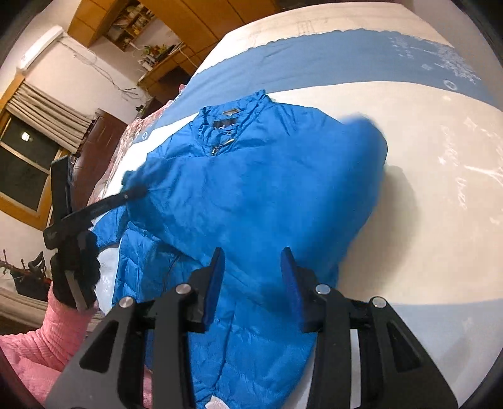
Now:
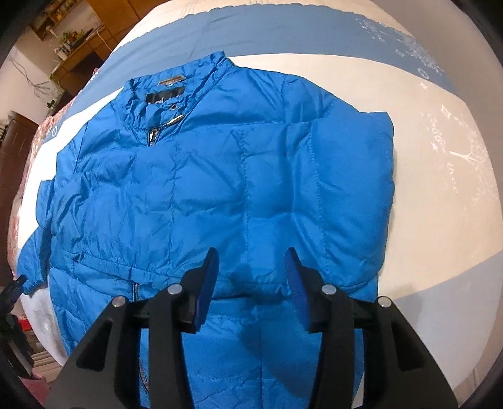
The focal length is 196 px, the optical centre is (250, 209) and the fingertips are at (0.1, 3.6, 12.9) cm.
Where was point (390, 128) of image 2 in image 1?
[380, 146]
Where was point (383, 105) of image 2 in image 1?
[390, 122]
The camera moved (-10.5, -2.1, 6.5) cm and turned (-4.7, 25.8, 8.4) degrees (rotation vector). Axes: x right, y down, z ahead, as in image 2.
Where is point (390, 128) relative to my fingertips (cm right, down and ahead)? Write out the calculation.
In image 1: (380, 146)
Lens distortion: too large to triangulate
Depth by eye: about 14.5 cm
Right of the camera: about 14.0 cm
Down from the camera: about -8.1 cm
Offset = (right, down, depth) - fingertips = (14.0, -8.1, 14.5) - (0.1, 3.6, 12.9) = (13.9, -11.7, 1.6) cm
If I closed now, would that point be between the fingertips? no
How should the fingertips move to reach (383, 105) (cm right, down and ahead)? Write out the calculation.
In image 1: (390, 122)
Lens distortion: too large to triangulate
Depth by eye: about 18.7 cm
Right of the camera: about 17.7 cm
Down from the camera: about -14.0 cm
Offset = (right, down, depth) - fingertips = (17.7, -14.0, 18.7) - (0.1, 3.6, 12.9) = (17.6, -17.6, 5.8) cm
If I closed now, would that point be between the fingertips? no
